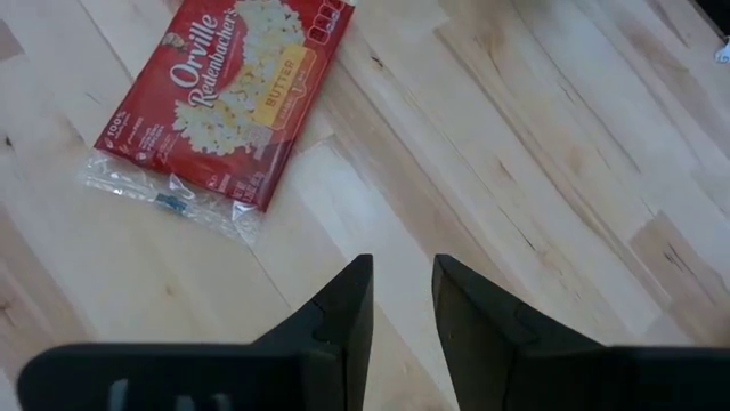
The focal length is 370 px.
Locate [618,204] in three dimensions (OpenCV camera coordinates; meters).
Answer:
(0.185, -0.002, 0.271)

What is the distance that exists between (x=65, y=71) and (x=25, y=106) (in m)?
0.031

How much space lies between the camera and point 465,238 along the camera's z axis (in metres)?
0.245

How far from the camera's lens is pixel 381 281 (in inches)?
9.00

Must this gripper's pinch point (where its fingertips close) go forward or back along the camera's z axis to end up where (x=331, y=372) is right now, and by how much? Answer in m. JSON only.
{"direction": "back", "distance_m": 0.059}

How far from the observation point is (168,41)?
22.6cm

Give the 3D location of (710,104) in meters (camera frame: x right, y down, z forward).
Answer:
(0.289, -0.087, 0.310)

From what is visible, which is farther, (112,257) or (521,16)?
(521,16)

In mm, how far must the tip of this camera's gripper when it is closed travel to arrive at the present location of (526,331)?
49

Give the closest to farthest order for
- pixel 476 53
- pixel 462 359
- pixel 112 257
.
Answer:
pixel 462 359
pixel 112 257
pixel 476 53

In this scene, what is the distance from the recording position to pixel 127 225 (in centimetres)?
21.2

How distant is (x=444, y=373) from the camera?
0.722 feet

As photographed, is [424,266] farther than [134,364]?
Yes

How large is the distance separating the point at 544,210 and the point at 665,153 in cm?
12.3

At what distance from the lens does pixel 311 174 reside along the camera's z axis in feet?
0.783

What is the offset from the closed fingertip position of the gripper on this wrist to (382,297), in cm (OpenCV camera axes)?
(-0.2, 3.6, 11.7)

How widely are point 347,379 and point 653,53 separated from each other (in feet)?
1.275

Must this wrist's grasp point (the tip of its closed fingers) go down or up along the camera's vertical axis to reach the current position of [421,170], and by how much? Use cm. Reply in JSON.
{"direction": "up", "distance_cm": 4.4}

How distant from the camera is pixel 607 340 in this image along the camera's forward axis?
24.4 cm

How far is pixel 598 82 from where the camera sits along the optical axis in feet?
0.974

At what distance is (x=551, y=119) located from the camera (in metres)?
0.280

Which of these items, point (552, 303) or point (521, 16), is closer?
point (552, 303)

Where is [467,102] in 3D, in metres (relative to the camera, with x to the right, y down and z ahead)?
(0.073, -0.078, 0.272)

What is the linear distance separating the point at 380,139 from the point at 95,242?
181 millimetres

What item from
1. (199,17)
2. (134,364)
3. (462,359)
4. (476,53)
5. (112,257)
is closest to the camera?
(134,364)

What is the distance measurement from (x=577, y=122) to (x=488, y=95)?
2.92 inches

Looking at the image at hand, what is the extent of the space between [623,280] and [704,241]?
8.0 centimetres
